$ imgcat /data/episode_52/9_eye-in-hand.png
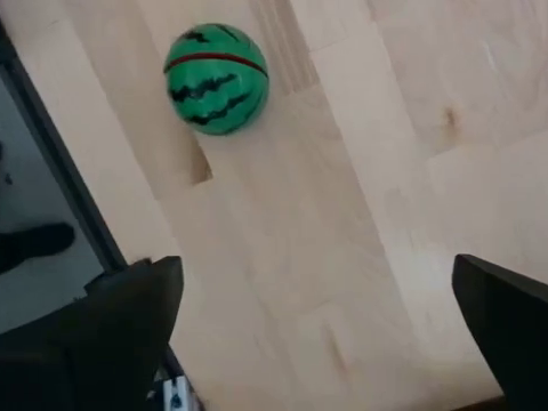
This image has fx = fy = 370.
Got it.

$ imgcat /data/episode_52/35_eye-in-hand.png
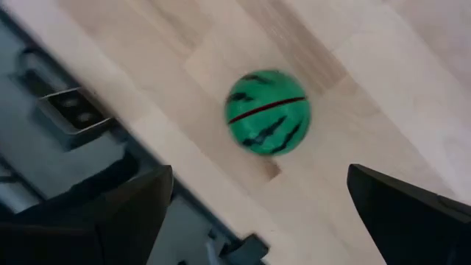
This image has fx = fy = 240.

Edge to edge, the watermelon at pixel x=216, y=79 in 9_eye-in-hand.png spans 5.8 cm.
